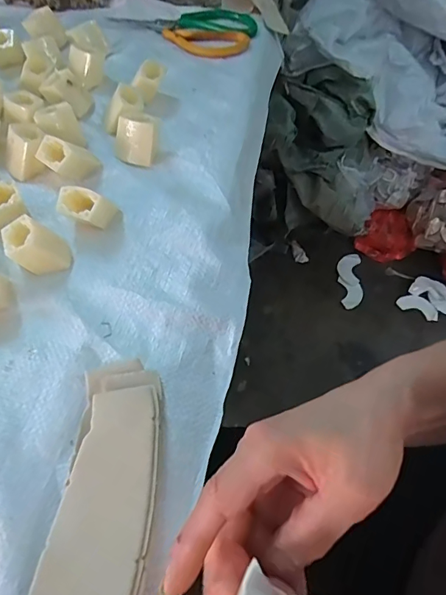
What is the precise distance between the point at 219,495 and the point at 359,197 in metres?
1.057

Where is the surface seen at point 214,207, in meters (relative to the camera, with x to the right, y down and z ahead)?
(-0.008, -0.080, 0.397)

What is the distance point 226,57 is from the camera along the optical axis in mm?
536

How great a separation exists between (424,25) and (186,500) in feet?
3.921

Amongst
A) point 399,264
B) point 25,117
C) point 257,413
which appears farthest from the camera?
point 399,264

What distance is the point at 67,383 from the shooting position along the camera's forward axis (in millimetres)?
298

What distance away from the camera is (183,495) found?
0.894 feet

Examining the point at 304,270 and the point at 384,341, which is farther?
the point at 304,270

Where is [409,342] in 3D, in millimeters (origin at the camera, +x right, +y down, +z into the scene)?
(482, 117, 1153)

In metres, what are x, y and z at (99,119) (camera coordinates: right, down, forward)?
(-0.129, -0.185, 0.466)

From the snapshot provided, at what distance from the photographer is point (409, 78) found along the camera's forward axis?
106.5 centimetres

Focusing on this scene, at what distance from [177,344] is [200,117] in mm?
273

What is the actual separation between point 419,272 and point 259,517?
1.171 meters

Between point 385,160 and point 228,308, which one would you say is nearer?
point 228,308

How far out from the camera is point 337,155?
1068 mm

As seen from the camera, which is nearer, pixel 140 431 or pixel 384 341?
pixel 140 431

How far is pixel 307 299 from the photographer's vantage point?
3.965 feet

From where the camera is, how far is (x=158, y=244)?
1.227 ft

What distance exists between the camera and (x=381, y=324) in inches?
46.12

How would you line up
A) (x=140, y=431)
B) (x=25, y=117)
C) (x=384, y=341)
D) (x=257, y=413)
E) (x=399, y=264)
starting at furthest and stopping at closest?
(x=399, y=264) > (x=384, y=341) > (x=257, y=413) > (x=25, y=117) > (x=140, y=431)

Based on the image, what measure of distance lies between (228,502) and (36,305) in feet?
0.729

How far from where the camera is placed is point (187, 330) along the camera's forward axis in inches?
12.94

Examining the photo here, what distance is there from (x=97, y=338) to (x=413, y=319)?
3.459 ft
